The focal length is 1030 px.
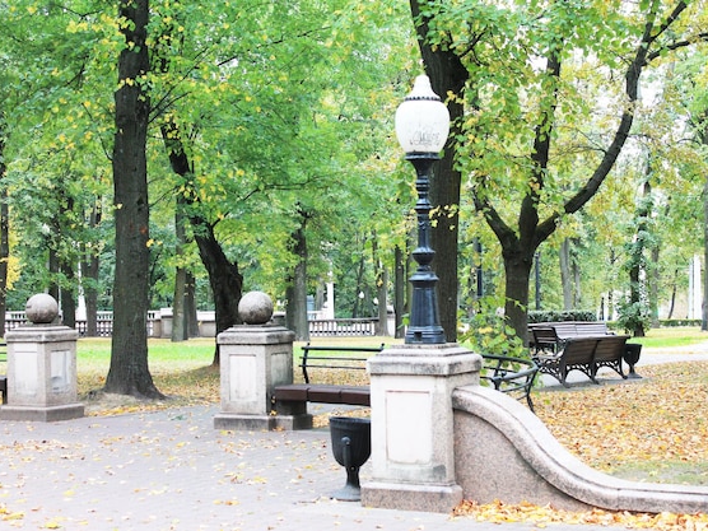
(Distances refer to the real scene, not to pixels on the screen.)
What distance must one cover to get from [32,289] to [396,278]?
17143 millimetres

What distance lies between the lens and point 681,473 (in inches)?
344

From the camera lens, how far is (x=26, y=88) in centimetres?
1771

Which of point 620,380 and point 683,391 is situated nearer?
point 683,391

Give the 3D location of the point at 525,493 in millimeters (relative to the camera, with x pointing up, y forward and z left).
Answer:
(-1688, 7638, -1268)

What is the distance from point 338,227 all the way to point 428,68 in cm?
1584

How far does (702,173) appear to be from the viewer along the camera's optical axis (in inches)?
859

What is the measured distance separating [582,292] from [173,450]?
60.1 m

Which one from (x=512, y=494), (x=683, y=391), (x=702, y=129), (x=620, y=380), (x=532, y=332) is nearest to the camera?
(x=512, y=494)

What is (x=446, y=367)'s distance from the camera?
7.76 meters

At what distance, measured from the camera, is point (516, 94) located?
14.3 metres

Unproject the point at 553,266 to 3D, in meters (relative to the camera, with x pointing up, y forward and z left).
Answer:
(-0.08, 60.84, -11.75)

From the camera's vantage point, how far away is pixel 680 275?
75.2 m

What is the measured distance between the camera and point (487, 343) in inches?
603

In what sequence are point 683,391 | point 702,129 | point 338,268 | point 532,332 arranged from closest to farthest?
point 683,391 → point 532,332 → point 702,129 → point 338,268

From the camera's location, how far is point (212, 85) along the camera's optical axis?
17.0 metres

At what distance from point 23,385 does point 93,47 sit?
17.8 feet

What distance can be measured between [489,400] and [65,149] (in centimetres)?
1197

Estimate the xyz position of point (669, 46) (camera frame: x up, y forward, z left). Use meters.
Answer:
(4.04, 19.06, -5.81)

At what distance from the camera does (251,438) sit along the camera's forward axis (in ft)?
40.4

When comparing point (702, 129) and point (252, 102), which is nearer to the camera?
point (252, 102)

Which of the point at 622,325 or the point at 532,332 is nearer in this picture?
the point at 532,332

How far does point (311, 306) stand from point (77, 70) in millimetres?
61623
